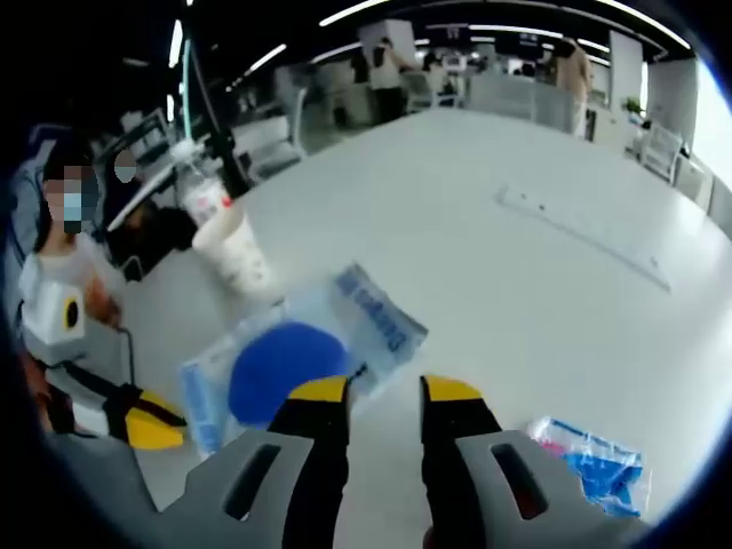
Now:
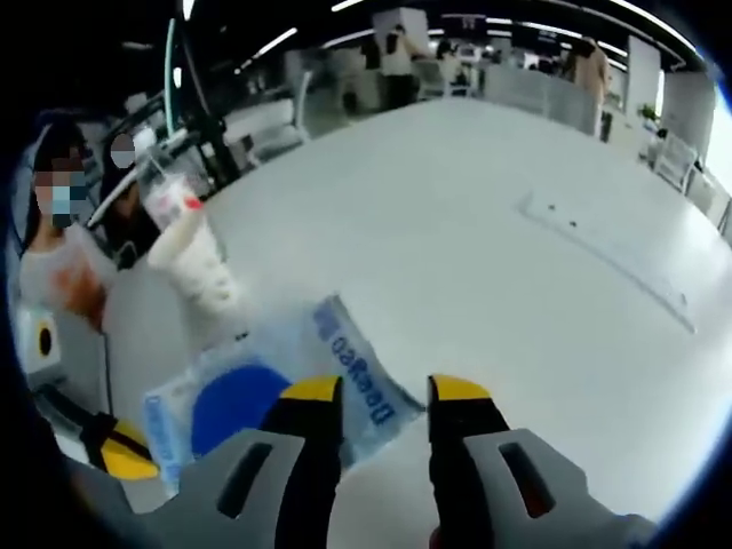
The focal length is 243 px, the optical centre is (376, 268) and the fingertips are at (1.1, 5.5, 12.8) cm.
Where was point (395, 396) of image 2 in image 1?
[407, 326]
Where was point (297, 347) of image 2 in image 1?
[326, 305]
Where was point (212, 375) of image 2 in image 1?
[250, 338]
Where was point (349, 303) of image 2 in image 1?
[367, 270]
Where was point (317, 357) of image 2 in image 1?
[343, 310]
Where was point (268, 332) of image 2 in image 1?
[300, 296]
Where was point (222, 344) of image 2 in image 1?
[260, 311]
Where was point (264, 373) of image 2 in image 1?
[300, 328]
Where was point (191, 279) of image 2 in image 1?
[233, 258]
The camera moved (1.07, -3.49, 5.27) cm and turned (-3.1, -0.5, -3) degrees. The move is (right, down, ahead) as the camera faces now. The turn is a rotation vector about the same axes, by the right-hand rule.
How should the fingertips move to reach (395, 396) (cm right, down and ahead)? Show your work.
Match in image 1: (407, 326)
Lens distortion: too large to triangulate
Estimated depth ≈ 11.1 cm
Right of the camera ≈ 0.9 cm
Down from the camera ≈ 6.5 cm
From the fingertips = (right, down, depth) − fingertips = (0.9, 6.5, 11.1) − (1.1, 5.5, 12.8) = (-0.2, 1.0, -1.7) cm
If I closed now, would that point be between the fingertips? yes
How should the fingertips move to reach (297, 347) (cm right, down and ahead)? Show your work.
Match in image 1: (326, 305)
Lens distortion: too large to triangulate
Estimated depth ≈ 15.2 cm
Right of the camera ≈ -5.3 cm
Down from the camera ≈ 5.3 cm
From the fingertips = (right, down, depth) − fingertips = (-5.3, 5.3, 15.2) − (1.1, 5.5, 12.8) = (-6.4, -0.2, 2.4) cm
If I closed now, would that point be between the fingertips? no
